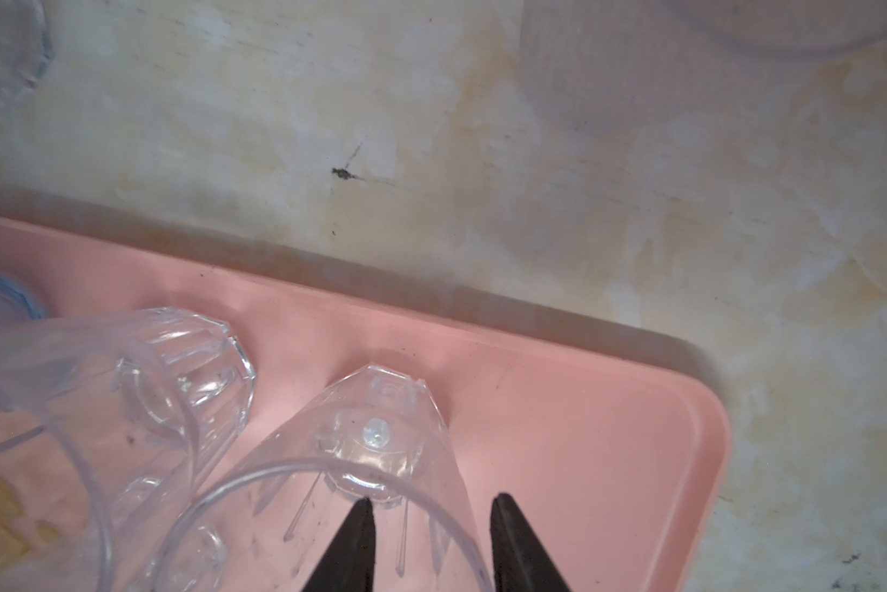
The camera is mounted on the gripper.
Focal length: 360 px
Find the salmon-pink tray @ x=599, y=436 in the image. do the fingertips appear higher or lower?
Lower.
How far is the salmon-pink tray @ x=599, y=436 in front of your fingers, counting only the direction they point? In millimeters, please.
About 67 millimeters.
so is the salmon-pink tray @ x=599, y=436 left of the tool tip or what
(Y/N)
N.
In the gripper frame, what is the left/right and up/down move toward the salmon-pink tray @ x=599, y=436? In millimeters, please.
Right 82 millimeters; down 42 millimeters.
